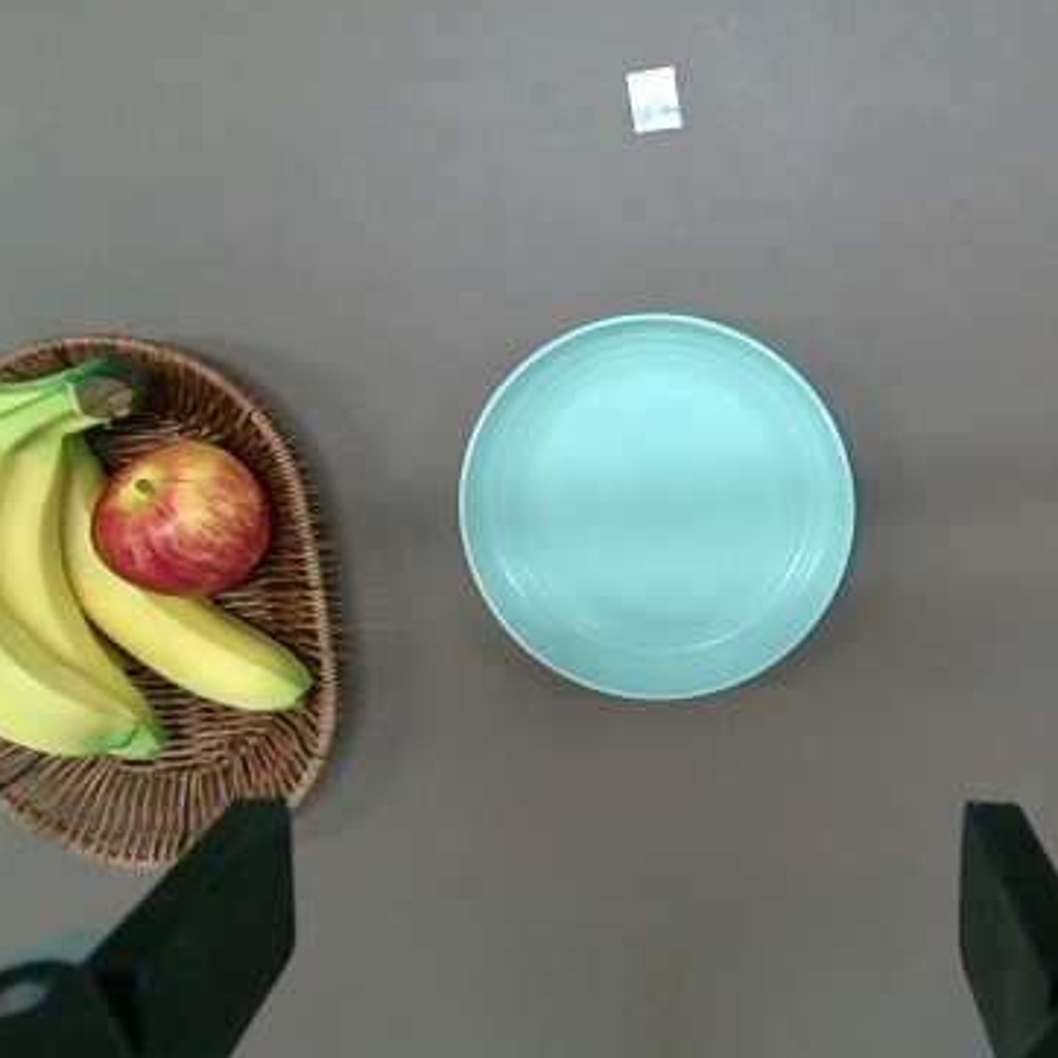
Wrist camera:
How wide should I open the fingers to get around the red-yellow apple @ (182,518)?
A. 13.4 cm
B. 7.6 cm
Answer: B.
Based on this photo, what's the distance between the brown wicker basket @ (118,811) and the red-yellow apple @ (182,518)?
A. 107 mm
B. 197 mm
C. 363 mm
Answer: B.
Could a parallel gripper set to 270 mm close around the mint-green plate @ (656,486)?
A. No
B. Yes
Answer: B.
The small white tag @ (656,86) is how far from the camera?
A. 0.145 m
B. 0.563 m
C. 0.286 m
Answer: B.
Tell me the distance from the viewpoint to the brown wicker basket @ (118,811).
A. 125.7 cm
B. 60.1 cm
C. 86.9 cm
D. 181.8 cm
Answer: B.
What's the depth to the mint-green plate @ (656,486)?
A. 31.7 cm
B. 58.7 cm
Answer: B.
